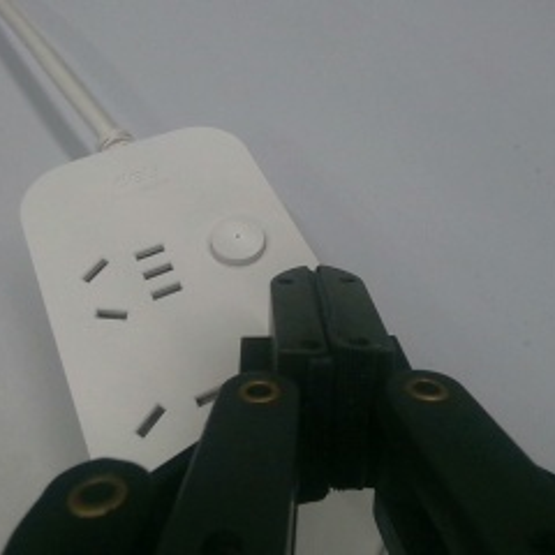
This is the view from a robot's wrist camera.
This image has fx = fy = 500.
Any idea how wide the round button at 237,234 is, in cm? Tell me briefly.
Answer:
Looks like 1.4 centimeters.
Give the depth of the white power strip at 163,232 relative to the camera. (in cm) Tell me briefly.
Answer:
I'd say 13.4 centimeters.
